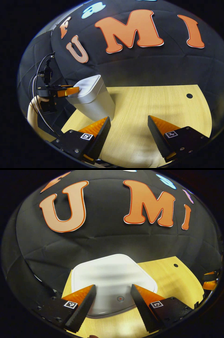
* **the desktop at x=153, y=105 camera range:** 0.444 meters
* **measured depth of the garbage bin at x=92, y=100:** 0.334 meters
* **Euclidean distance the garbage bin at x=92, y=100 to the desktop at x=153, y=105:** 0.399 meters
